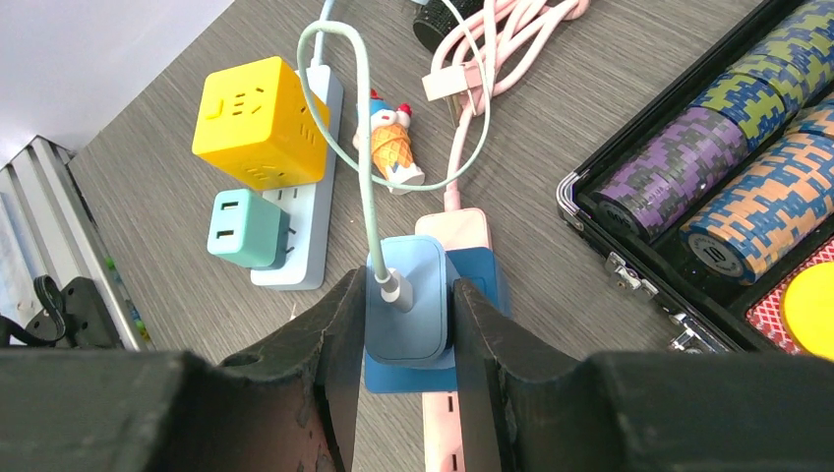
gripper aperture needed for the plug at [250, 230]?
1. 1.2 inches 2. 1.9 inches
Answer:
2.
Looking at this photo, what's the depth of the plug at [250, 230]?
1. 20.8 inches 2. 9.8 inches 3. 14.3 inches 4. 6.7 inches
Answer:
2.
